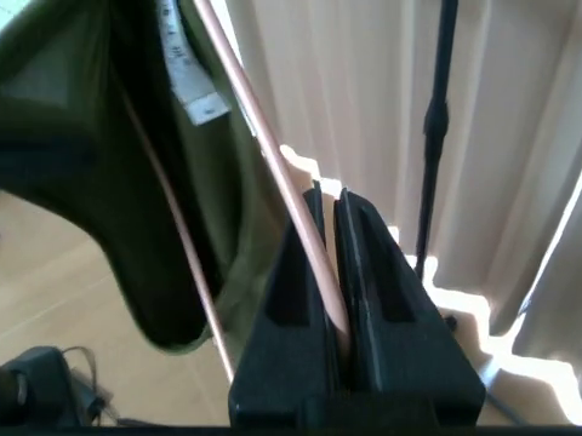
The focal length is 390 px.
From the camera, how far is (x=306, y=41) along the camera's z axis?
1040 millimetres

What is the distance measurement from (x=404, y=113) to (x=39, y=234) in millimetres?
1797

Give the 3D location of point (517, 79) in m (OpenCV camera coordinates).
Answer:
(0.366, -0.225, 0.623)

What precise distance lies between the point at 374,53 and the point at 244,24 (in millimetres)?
575

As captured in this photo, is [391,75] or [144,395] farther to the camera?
[144,395]

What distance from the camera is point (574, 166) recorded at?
653 millimetres

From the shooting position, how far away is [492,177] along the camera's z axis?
79.2 cm

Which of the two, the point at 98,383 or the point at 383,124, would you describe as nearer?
the point at 383,124

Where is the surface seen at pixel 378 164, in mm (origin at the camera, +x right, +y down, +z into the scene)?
(249, -152, 1111)

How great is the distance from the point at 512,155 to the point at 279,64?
0.769m

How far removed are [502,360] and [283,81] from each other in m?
1.045

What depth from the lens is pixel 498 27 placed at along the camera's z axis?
606mm

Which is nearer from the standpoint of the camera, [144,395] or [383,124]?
[383,124]

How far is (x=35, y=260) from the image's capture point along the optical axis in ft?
5.827

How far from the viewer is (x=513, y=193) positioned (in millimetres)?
770

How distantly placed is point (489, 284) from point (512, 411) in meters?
0.316

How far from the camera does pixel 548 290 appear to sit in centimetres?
86.6

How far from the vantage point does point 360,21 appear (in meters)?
0.818

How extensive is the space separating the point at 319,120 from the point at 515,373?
2.973 feet

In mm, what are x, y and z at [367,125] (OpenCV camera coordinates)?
(203, -244, 1036)

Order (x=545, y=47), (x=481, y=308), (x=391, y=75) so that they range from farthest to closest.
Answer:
(x=481, y=308)
(x=391, y=75)
(x=545, y=47)

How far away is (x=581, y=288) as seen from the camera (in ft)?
2.559

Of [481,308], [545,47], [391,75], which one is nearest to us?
[545,47]
